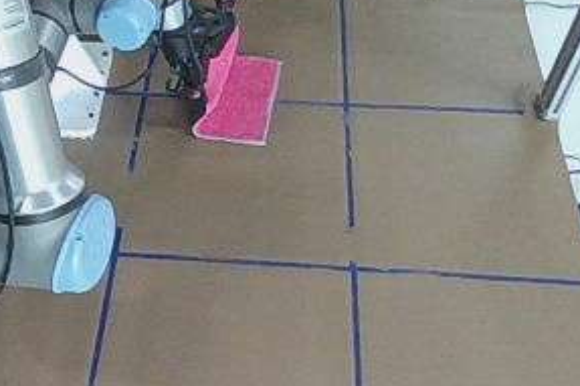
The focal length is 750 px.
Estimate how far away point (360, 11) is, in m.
1.650
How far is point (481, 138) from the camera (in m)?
1.420
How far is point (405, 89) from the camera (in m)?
1.502
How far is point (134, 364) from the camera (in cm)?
113.9
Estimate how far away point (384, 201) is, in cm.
133.4
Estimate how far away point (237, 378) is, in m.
1.123
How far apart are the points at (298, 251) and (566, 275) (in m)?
0.443
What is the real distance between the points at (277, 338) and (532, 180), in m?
0.583
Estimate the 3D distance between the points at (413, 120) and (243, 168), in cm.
35.8
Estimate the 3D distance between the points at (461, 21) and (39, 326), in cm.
113.3
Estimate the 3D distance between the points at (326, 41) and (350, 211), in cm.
47.2
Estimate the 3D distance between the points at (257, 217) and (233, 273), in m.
0.132
